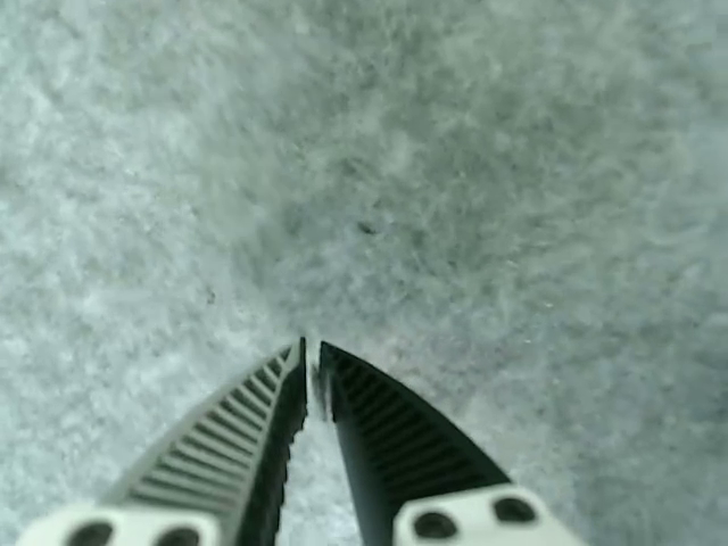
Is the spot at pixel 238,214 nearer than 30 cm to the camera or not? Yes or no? yes
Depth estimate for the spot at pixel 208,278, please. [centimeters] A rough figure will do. Maybe 13 cm.
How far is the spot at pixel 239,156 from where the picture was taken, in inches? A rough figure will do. Roughly 5 in.
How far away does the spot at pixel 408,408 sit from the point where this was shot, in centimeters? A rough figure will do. Maybe 10 cm.
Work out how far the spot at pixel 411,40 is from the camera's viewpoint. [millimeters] 107 mm, roughly.
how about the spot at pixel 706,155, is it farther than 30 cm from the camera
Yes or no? no
